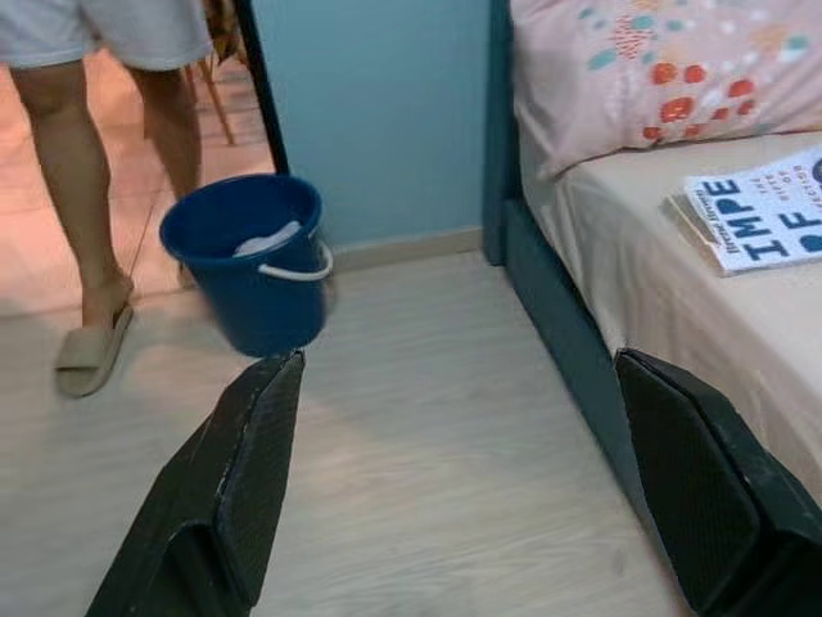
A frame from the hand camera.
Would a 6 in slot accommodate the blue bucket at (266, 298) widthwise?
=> no
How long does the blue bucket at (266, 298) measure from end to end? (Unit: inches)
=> 14.0
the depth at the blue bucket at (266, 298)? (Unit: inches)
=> 36.7
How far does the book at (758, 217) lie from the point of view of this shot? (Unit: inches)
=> 21.9
